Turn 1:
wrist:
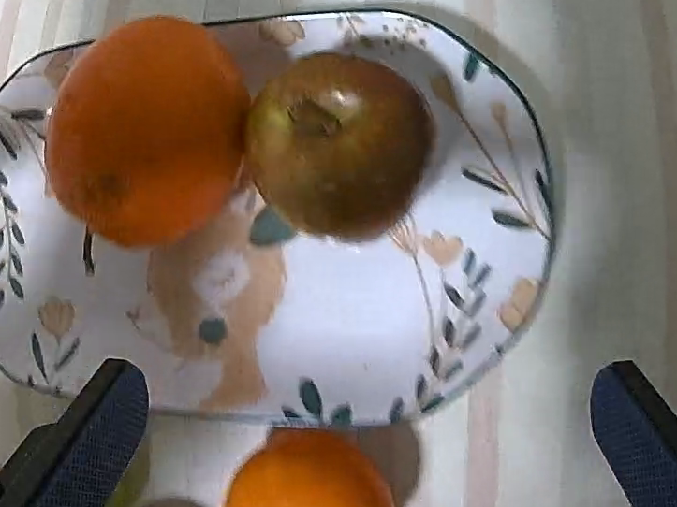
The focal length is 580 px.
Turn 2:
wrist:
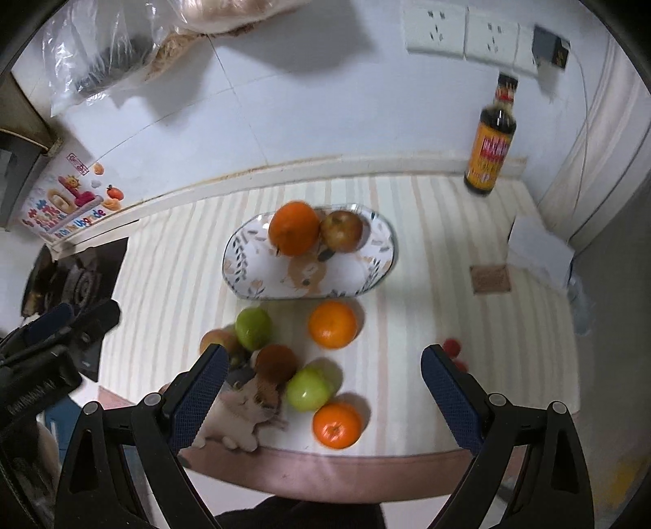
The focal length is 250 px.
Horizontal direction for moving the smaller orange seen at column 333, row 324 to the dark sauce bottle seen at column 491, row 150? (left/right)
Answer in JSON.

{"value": "right"}

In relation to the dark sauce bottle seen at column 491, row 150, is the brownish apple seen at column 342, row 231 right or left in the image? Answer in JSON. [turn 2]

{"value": "left"}

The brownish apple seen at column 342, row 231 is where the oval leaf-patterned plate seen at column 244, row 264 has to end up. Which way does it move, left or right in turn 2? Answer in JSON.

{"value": "right"}

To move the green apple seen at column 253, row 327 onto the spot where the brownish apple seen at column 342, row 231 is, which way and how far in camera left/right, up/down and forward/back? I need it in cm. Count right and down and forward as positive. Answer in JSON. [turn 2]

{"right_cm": 12.0, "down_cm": -13.1, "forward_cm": 1.8}

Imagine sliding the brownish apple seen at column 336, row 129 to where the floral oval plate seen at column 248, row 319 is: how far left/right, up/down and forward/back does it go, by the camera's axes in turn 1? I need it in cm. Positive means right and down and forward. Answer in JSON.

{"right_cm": -3.9, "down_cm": 6.9, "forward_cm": 5.2}

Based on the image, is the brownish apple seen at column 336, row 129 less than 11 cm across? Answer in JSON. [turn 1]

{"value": true}

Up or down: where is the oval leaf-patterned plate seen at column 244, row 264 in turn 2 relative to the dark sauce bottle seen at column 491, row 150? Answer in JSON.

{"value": "down"}

